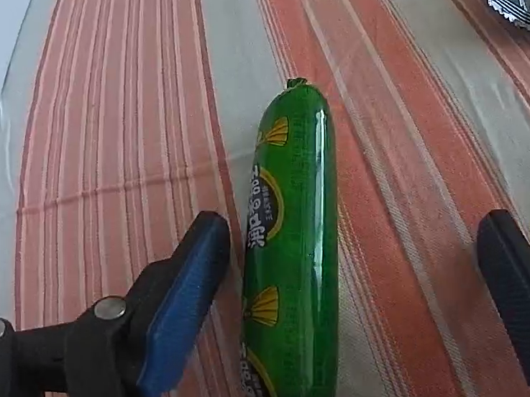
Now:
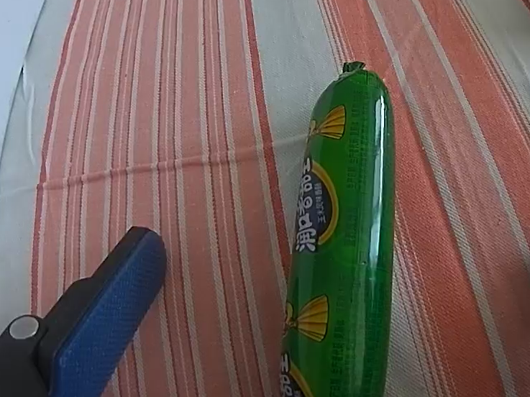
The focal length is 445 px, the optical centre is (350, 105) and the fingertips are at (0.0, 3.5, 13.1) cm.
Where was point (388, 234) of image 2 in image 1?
[332, 230]
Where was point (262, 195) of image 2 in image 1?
[219, 205]
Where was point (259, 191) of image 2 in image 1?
[216, 202]
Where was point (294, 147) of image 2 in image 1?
[246, 160]
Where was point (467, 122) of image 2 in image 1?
[405, 126]
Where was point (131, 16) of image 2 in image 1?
[96, 51]
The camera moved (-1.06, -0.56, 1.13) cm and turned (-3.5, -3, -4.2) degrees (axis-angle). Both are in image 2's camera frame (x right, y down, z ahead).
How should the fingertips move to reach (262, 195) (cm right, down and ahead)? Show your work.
Same point in image 1: (219, 205)
Lens distortion: too large to triangulate
Estimated depth ≈ 12.2 cm
Right of the camera = (x - centre x) × depth / focal length = (262 - 350) × 12.2 / 445 = -2.4 cm
Down from the camera = (y - centre y) × depth / focal length = (195 - 105) × 12.2 / 445 = 2.5 cm
Offset = (right, down, depth) - fingertips = (-2.4, 2.5, 12.2) - (0.0, 3.5, 13.1) = (-2.4, -1.0, -0.9) cm
Between the fingers? maybe
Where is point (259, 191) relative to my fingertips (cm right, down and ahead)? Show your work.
Same point in image 1: (216, 202)
Lens distortion: too large to triangulate
Estimated depth ≈ 12.3 cm
Right of the camera = (x - centre x) × depth / focal length = (259 - 350) × 12.3 / 445 = -2.5 cm
Down from the camera = (y - centre y) × depth / focal length = (191 - 105) × 12.3 / 445 = 2.4 cm
Offset = (right, down, depth) - fingertips = (-2.5, 2.4, 12.3) - (0.0, 3.5, 13.1) = (-2.5, -1.1, -0.8) cm
Between the fingers? maybe
